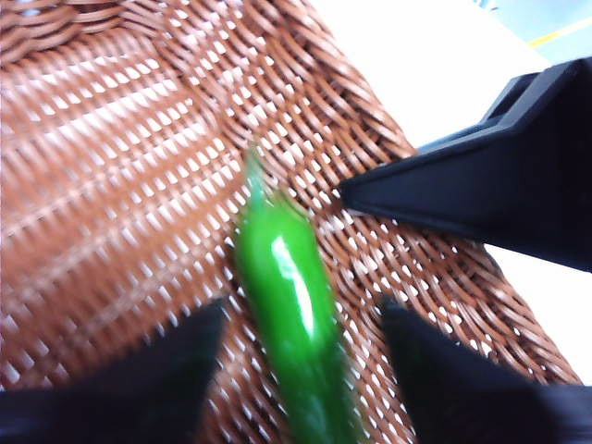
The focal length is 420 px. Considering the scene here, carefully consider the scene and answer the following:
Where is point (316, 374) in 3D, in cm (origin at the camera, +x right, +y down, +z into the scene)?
(0.5, 4.9, 13.7)

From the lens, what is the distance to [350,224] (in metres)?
0.18

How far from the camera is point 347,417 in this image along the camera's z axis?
0.449 ft

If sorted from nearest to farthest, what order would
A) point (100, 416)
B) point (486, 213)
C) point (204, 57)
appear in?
point (100, 416) < point (486, 213) < point (204, 57)

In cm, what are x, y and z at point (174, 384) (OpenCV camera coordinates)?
(-2.7, 3.4, 9.0)

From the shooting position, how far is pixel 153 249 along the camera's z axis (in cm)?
14.5

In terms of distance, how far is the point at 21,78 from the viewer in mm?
151

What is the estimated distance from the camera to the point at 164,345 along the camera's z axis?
96 mm

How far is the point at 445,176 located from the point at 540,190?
0.03 metres

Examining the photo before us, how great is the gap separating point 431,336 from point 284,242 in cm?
6.1

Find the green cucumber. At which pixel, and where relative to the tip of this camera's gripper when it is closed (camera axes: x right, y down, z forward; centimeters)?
(288, 297), offset (-0.5, -0.2, 0.8)

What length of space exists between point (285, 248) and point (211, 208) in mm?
35

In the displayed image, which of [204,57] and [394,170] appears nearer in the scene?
[394,170]

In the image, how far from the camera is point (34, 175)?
0.14 meters

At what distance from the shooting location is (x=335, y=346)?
5.68 inches

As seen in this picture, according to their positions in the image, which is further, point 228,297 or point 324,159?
point 324,159

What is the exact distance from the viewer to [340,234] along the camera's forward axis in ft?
0.58

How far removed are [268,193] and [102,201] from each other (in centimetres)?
6.2
